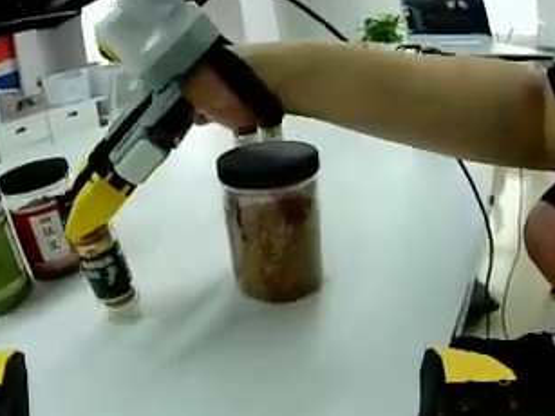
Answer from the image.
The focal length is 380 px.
(1) Please estimate how far pixel (2, 35) lies from pixel (237, 198). Answer in mm. No need to be exact. Just the number.
Solution: 7616
(2) Please estimate how far pixel (169, 161) lies from pixel (37, 169). Answer in mm. No need to be exact. Just the number.
Solution: 387
(3) Please estimate how far pixel (452, 172) lies from pixel (194, 131). Answer in mm. No need to be exact. Just the number.
Solution: 668
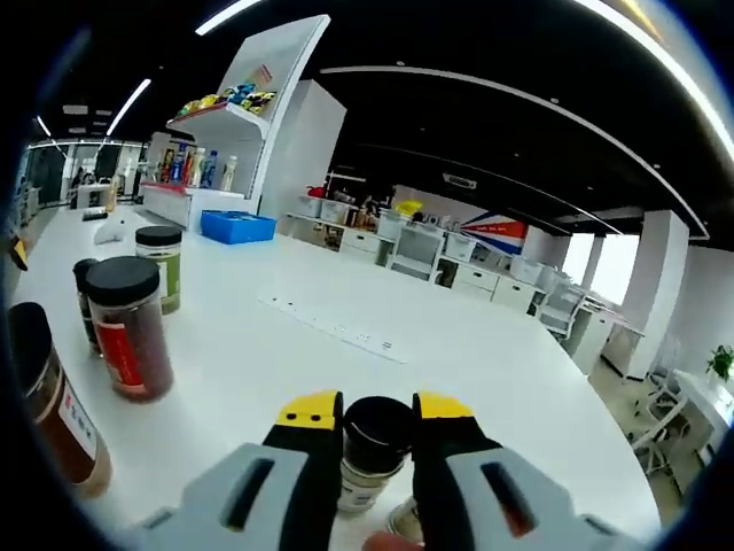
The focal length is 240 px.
(4) Please estimate how far pixel (383, 330) lies from pixel (418, 269). Answer in mm. No need to be exact. Just the number.
Solution: 1852
(5) Please estimate how far pixel (379, 383) lies from pixel (499, 383). Answer in mm. No need to be exact. Just the number.
Solution: 214
(6) Please estimate how far pixel (404, 260) lies from pixel (286, 233). Answer in mm. No need to be exact. Just the number.
Solution: 1637
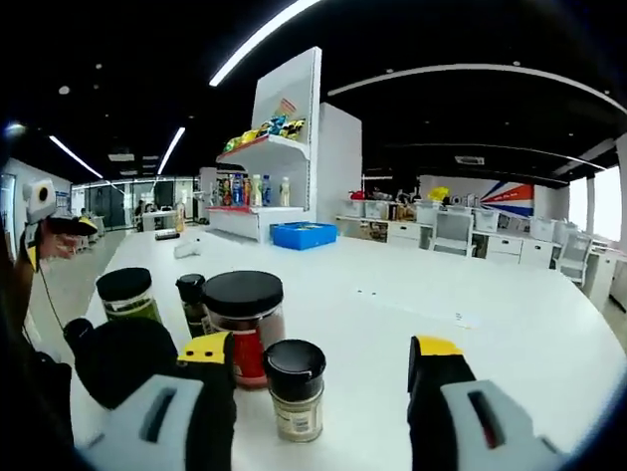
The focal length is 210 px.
(7) Please estimate how far pixel (297, 248) lies from pixel (263, 276). Answer in mm. No need to be exact. Just the number.
Solution: 661
(8) Please estimate how far pixel (412, 255) lies from pixel (360, 306). Answer in mm. No need to be exact. Just the number.
Solution: 502
(9) Please estimate how far pixel (304, 138) lies from pixel (272, 165). Answer in mm. No need to be exact. Just the number.
Solution: 283
